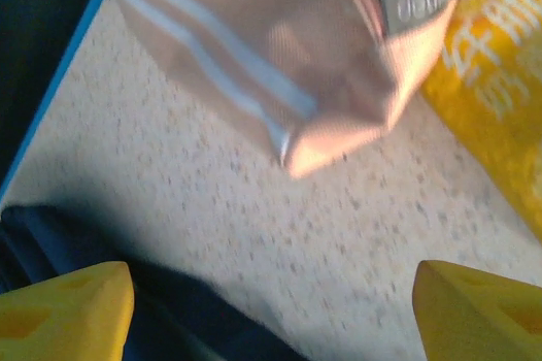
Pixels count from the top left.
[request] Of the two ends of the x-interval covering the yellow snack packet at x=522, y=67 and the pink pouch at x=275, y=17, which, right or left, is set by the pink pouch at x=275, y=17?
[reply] left
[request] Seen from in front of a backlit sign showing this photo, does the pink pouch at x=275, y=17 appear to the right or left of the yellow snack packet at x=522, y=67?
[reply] left
